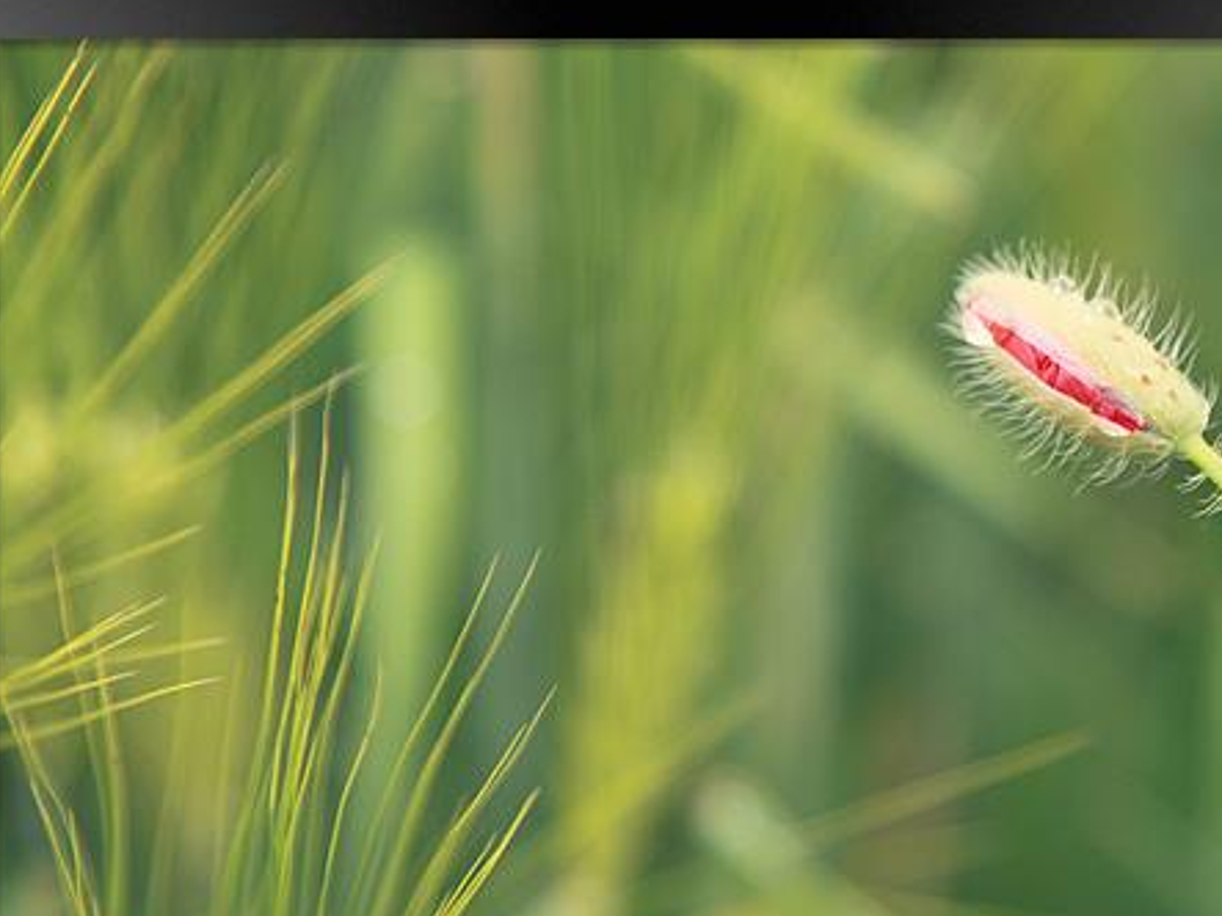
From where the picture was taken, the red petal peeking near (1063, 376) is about 28 centimetres away.
